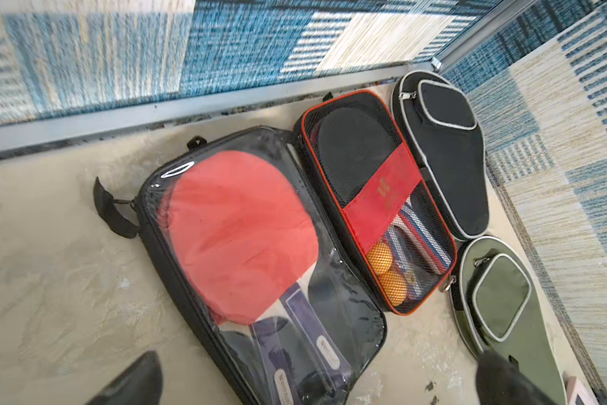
I need the distance from the fingertips to the black-and-red case @ (391, 230). [cm]
Answer: 31.9 cm.
